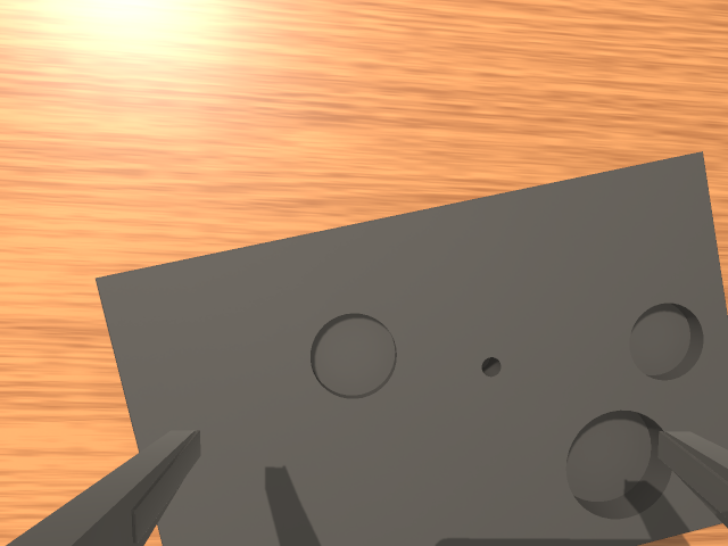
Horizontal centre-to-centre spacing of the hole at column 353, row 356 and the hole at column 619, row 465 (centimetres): 8.8
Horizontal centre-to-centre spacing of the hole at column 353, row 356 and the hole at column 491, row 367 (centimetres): 4.0
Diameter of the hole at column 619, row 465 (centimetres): 3.4
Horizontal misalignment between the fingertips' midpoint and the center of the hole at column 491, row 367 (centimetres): 2.9
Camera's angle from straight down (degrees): 7
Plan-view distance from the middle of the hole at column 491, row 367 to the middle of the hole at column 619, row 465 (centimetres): 5.1
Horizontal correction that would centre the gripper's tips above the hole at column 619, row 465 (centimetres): 7.4
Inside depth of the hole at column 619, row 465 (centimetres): 1.1
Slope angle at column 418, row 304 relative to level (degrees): 0
